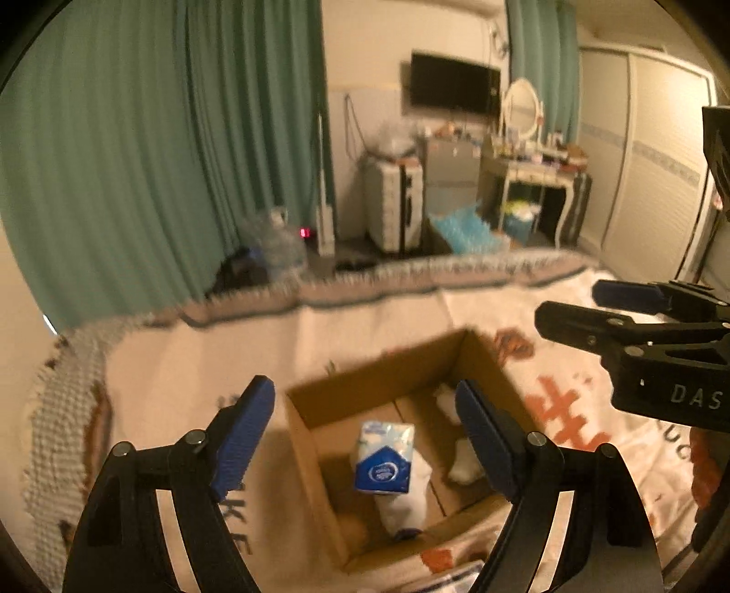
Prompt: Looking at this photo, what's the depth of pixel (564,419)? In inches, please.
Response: 12 inches

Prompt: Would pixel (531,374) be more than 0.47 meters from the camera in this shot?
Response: no

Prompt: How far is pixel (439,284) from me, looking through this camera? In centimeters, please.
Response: 51 centimeters

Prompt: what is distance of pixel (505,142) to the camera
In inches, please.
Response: 65 inches

